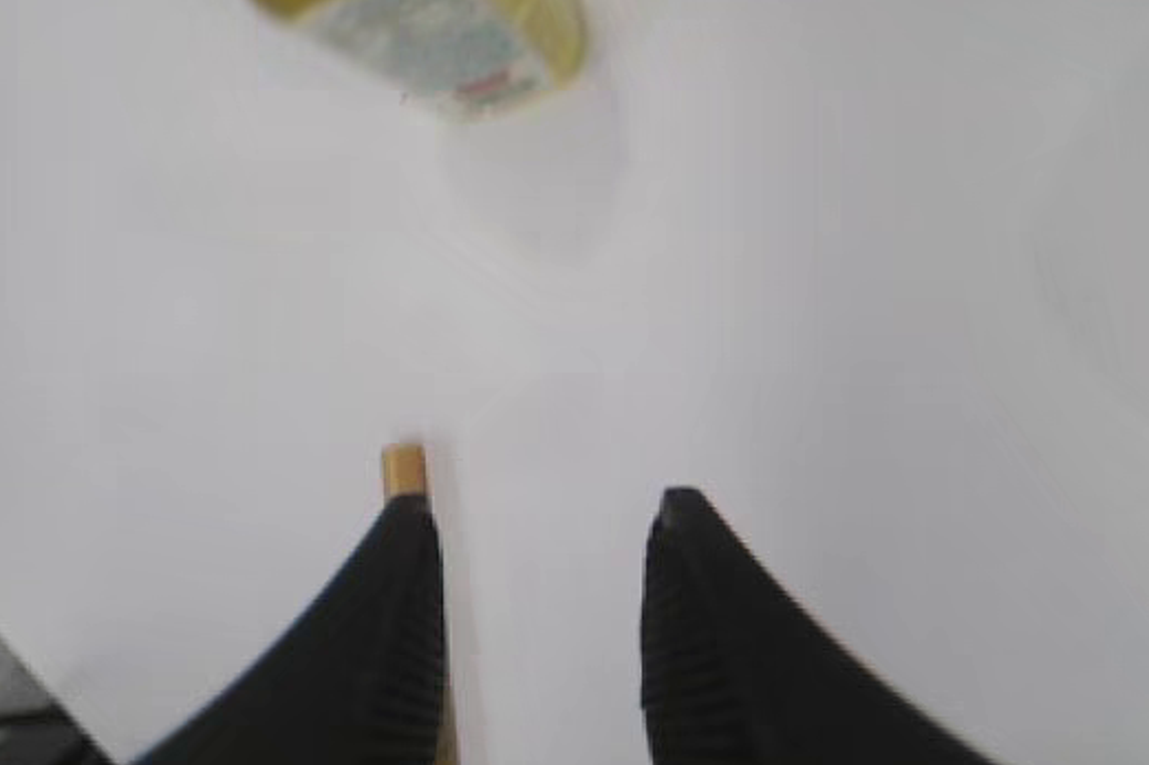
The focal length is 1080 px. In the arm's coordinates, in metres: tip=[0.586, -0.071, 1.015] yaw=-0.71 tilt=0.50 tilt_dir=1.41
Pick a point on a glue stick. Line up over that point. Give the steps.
Glue stick: at (406, 470)
Going straight down, the gripper lands at: (720, 376)
Offset right in the picture ≈ -0.101 m
Offset up in the picture ≈ -0.031 m
Picture right, in the arm's axes = (cos(yaw), sin(yaw)) = (cos(-0.71), sin(-0.71)) = (0.758, -0.652)
Picture up, in the arm's axes = (-sin(yaw), cos(yaw)) = (0.652, 0.758)
Move = offset right × picture right + offset up × picture up = -0.101 × (0.758, -0.652) + (-0.031) × (0.652, 0.758) = (-0.097, 0.042) m
New position = tip + move = (0.586, -0.071) + (-0.097, 0.042) = (0.489, -0.029) m
Length of the move = √((-0.097)² + 0.042²) = 0.106 m
Lined up already (within 0.02 m)? 0.106 ≥ 0.02, so no
